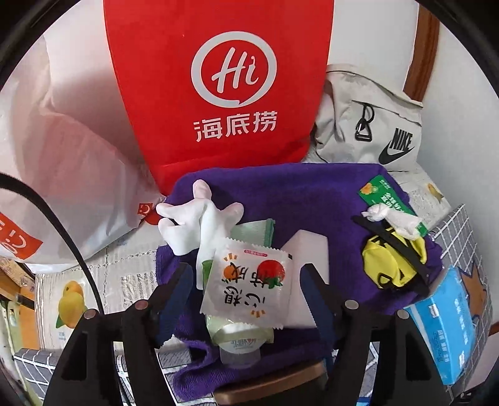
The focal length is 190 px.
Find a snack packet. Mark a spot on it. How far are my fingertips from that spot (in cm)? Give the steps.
Where the fingertips would meet: at (245, 266), depth: about 13.1 cm
Snack packet: at (248, 286), depth: about 13.7 cm
Ahead = object depth - fingertip depth = 13.7 - 13.1 = 0.6 cm
Right of the fingertips: about 0.2 cm
Down from the fingertips: about 1.7 cm
Total distance = sqrt(ahead^2 + right^2 + down^2) = sqrt(0.6^2 + 0.2^2 + 1.7^2) = 1.8 cm
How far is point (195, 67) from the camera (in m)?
0.130
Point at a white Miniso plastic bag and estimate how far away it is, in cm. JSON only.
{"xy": [97, 195], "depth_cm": 15.1}
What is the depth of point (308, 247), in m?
0.151
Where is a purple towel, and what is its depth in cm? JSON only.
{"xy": [314, 198], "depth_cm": 25.3}
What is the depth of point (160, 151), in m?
0.195
